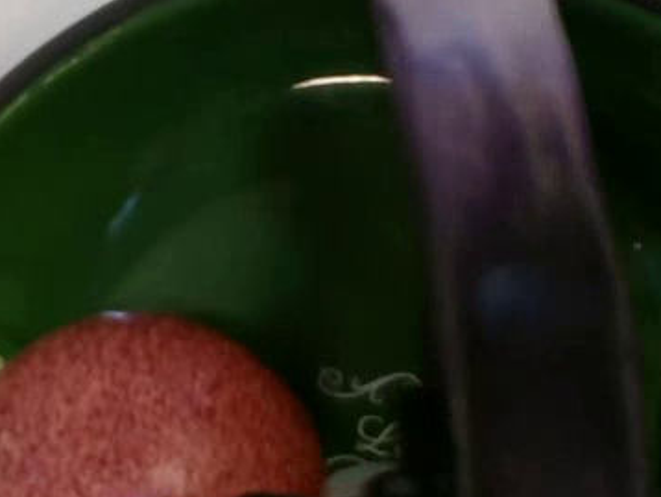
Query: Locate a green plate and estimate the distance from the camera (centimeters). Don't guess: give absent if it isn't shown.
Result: 218,176, 24.0 centimetres
